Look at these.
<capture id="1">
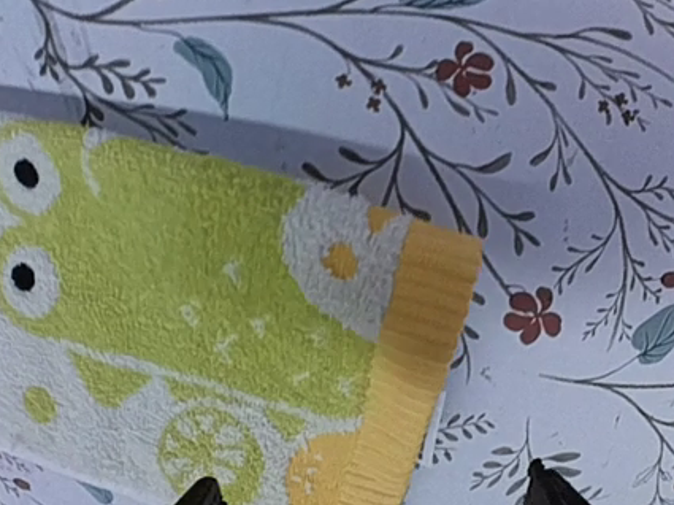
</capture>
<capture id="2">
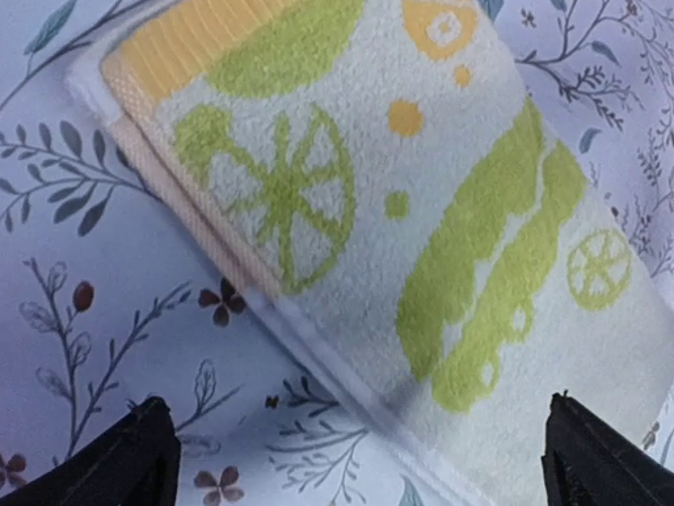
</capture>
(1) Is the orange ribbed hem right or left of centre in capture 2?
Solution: Left
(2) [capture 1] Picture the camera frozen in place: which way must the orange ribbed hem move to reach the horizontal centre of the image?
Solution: Left
